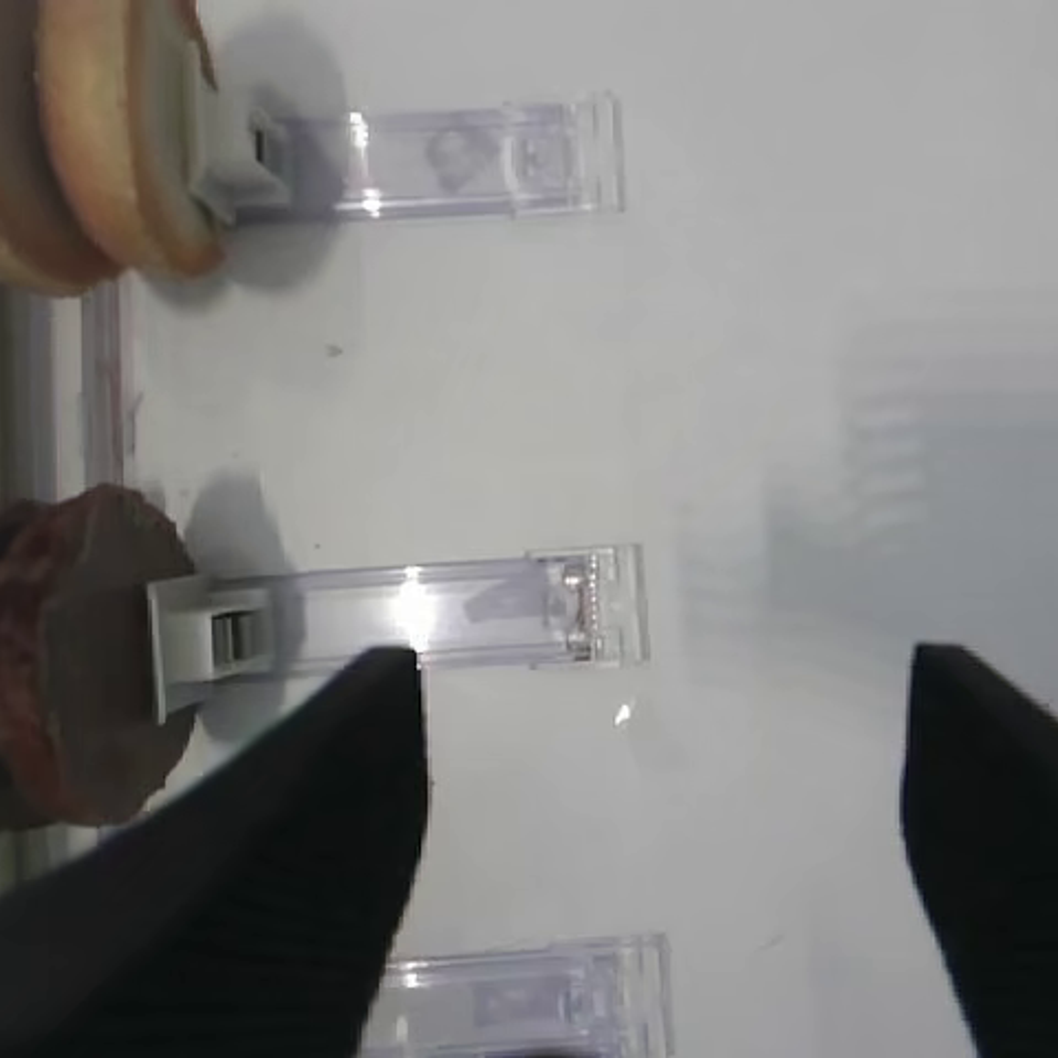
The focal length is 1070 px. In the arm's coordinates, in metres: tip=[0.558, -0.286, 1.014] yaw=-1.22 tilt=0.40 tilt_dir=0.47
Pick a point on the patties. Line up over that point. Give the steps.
Patties: at (67, 662)
Going straight down, the gripper lands at: (695, 582)
Offset right in the picture: about -0.154 m
Offset up in the picture: about -0.015 m
Picture right, in the arm's axes = (cos(yaw), sin(yaw)) = (cos(-1.22), sin(-1.22)) = (0.344, -0.939)
Picture up, in the arm's axes = (-sin(yaw), cos(yaw)) = (0.939, 0.344)
Move = offset right * picture right + offset up * picture up = -0.154 * (0.344, -0.939) + (-0.015) * (0.939, 0.344) = (-0.067, 0.139) m
New position = tip + move = (0.558, -0.286) + (-0.067, 0.139) = (0.491, -0.147) m
Length of the move = sqrt((-0.067)^2 + 0.139^2) = 0.154 m
Lined up already (within 0.02 m)? 0.154 >= 0.02, so no
